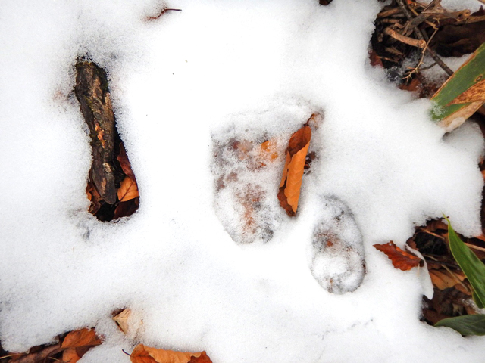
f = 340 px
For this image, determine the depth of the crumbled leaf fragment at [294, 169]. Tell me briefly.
Roughly 11.5 inches from the viewpoint.
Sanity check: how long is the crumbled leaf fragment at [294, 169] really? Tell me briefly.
Maybe 3.2 inches.
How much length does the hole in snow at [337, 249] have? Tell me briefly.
I'd put the hole in snow at [337, 249] at 3.5 inches.
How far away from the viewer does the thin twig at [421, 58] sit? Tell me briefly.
Close to 11.5 inches.
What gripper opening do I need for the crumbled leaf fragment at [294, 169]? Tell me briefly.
0.7 inches, roughly.
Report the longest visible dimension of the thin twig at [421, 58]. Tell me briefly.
2.0 inches.
